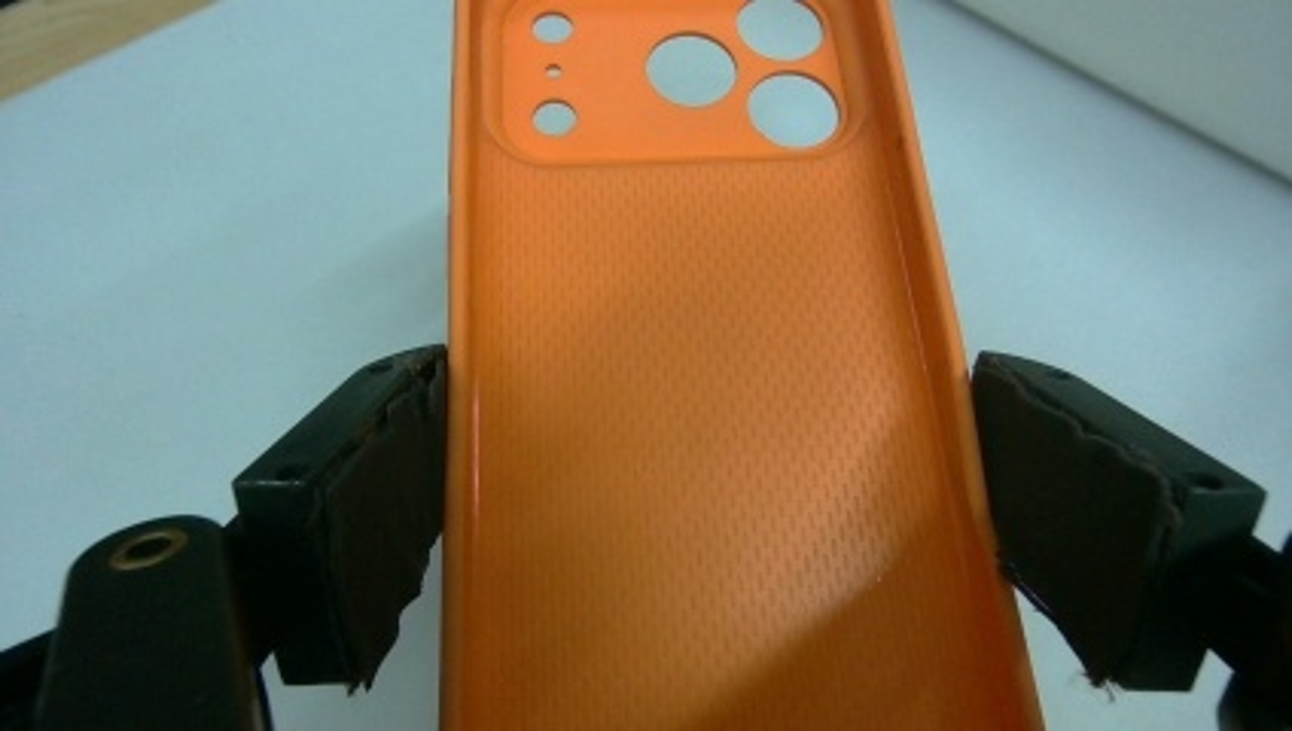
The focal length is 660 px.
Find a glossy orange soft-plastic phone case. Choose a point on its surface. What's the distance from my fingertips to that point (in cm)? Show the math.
Where the fingertips would meet: at (702, 410), depth ~ 11.4 cm
Glossy orange soft-plastic phone case: at (720, 571), depth ~ 8.6 cm
Forward = object depth - fingertip depth = 8.6 - 11.4 = -2.8 cm
Right of the fingertips ~ 0.0 cm
Down from the fingertips ~ 1.9 cm
Total distance = sqrt(forward**2 + right**2 + down**2) = sqrt((-2.8)**2 + 0.0**2 + 1.9**2) = 3.4 cm
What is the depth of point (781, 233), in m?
0.100
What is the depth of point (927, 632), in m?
0.084
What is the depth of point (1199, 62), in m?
0.200
